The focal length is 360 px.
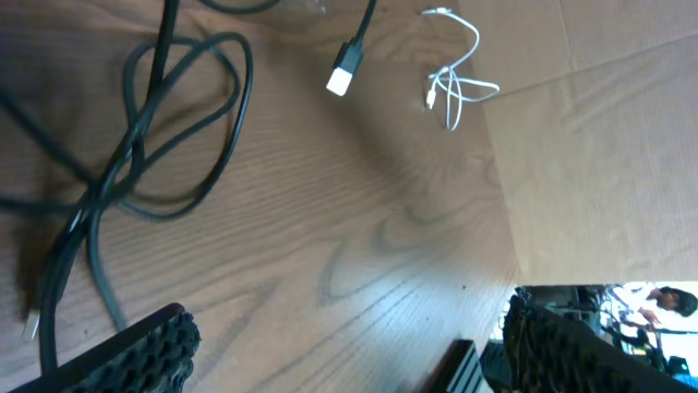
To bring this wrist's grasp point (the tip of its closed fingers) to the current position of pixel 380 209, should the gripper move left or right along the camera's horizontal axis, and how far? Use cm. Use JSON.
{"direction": "right", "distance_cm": 3.2}

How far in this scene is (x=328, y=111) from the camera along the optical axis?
33.9cm

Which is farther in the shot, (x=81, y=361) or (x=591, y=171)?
(x=591, y=171)

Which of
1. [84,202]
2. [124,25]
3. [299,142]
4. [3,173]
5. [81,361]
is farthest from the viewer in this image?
[299,142]

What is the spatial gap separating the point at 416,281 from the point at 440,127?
0.246 metres

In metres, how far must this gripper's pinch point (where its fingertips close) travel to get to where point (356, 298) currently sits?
0.241

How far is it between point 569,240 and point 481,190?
0.755 feet

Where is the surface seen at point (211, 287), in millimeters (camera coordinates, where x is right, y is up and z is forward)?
(-88, -57, 221)

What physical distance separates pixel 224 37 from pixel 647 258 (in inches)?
30.52

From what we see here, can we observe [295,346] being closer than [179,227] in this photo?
No

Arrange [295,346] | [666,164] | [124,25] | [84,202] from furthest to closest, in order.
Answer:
[666,164]
[295,346]
[124,25]
[84,202]

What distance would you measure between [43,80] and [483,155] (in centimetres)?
64.9

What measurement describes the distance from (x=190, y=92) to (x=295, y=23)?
0.453ft

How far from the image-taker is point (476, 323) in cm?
53.8

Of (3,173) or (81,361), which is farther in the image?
(3,173)

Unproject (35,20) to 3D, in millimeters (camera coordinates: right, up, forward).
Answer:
(-155, 87, 173)

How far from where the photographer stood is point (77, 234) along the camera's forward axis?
0.565ft

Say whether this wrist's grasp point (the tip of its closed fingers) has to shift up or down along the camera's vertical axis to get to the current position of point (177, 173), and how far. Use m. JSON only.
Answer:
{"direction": "up", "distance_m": 0.048}

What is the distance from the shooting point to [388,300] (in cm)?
36.9

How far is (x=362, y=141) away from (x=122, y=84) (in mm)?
227

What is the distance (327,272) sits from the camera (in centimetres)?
30.5

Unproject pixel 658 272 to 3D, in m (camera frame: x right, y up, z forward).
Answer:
(0.558, -0.138, 0.637)

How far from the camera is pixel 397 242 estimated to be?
39.8 centimetres

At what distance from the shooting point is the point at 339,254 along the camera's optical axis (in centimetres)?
32.0

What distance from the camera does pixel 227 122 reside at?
0.817 ft

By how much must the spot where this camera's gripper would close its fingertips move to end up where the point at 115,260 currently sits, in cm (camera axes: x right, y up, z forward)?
(-12.2, 0.0, 8.8)

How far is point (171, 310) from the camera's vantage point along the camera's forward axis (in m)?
0.087
